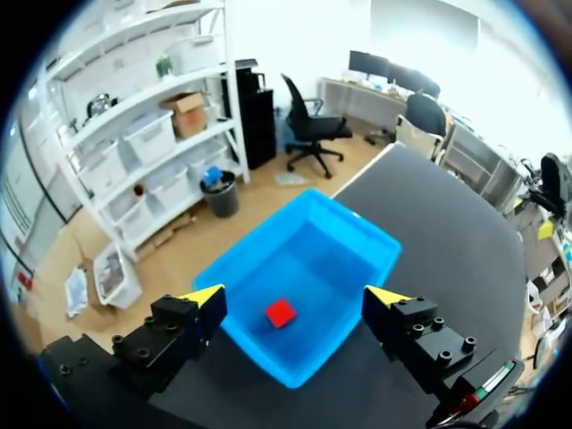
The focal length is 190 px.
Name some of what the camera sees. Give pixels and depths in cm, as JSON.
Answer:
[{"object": "red cube", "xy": [280, 314], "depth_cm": 21.1}, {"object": "blue plastic box", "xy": [335, 255], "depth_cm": 30.1}]

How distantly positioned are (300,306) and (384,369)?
163 millimetres

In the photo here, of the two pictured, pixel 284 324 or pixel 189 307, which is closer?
pixel 189 307

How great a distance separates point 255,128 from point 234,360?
5.153 feet

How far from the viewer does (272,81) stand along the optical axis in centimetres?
160.8

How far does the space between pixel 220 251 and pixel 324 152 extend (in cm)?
127.5

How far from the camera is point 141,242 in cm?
98.5

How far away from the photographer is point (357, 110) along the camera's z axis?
250.6 cm

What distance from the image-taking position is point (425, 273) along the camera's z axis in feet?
0.90

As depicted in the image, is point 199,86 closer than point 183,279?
No

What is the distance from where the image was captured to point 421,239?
32.4 centimetres

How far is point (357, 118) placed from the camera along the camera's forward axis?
271.2 centimetres

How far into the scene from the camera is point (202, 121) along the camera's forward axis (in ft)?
3.14

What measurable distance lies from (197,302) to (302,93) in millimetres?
2508

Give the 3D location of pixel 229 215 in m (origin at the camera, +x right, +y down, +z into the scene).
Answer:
(-0.458, -0.021, 1.277)

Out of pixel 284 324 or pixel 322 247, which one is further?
pixel 322 247

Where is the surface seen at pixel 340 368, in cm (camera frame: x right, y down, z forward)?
(6.1, 20.0, 18.7)

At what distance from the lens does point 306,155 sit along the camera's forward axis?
1699mm
